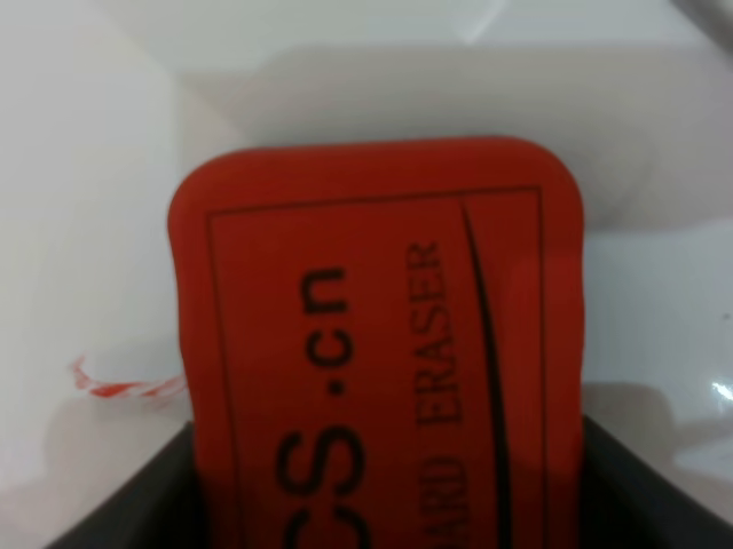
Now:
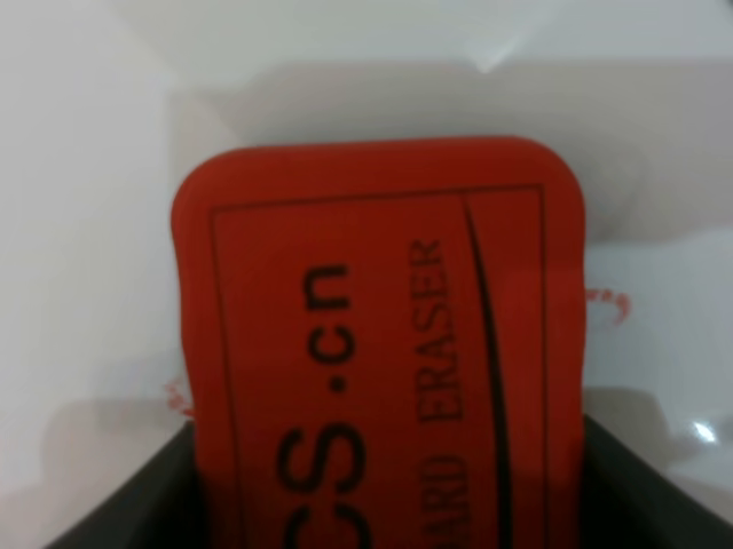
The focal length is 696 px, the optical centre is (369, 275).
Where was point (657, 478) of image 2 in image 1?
on the gripper
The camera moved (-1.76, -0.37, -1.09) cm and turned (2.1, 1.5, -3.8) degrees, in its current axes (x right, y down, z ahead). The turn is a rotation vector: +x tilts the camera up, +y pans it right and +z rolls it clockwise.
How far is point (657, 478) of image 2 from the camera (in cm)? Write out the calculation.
Match in image 1: it moves with the camera, so can't triangulate
Estimated depth ~ 9.1 cm
